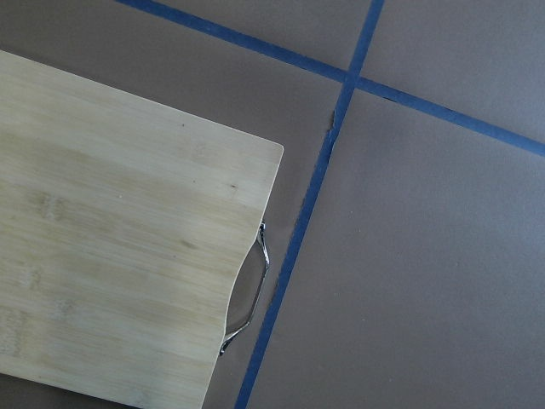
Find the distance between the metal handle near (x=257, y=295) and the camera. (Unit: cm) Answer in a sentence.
The metal handle near (x=257, y=295) appears at a camera distance of 33.8 centimetres.
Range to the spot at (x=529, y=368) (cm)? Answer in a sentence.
The depth of the spot at (x=529, y=368) is 36.7 centimetres.
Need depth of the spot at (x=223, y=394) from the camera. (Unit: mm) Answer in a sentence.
The camera sees the spot at (x=223, y=394) at a depth of 341 millimetres.
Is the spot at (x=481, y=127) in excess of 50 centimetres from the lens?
No.
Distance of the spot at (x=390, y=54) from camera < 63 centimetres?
Yes.
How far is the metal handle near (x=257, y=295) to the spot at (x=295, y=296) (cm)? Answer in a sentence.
The metal handle near (x=257, y=295) and the spot at (x=295, y=296) sit about 3.3 centimetres from each other.
